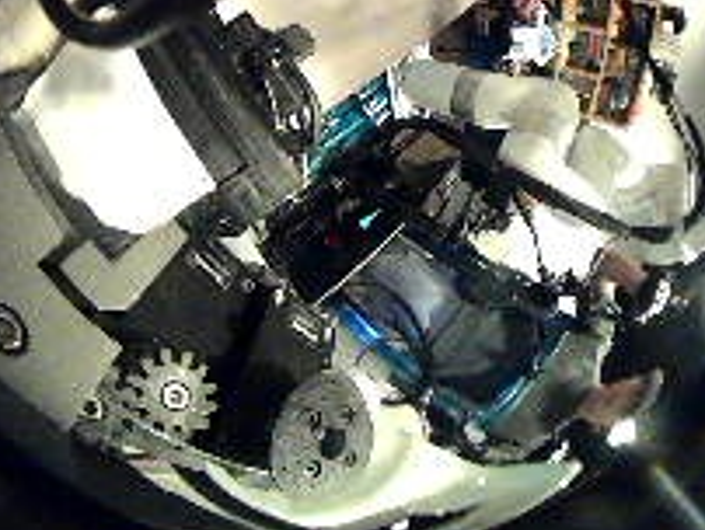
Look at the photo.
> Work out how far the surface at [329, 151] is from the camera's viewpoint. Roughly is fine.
Roughly 43 cm from the viewpoint.
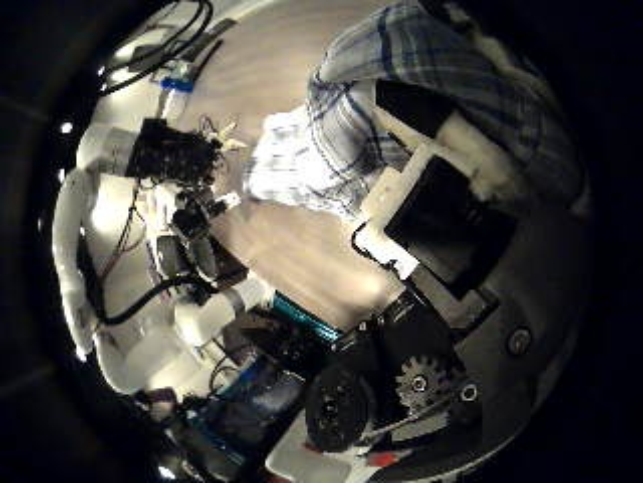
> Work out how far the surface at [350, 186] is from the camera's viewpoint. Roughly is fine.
Roughly 24 cm from the viewpoint.
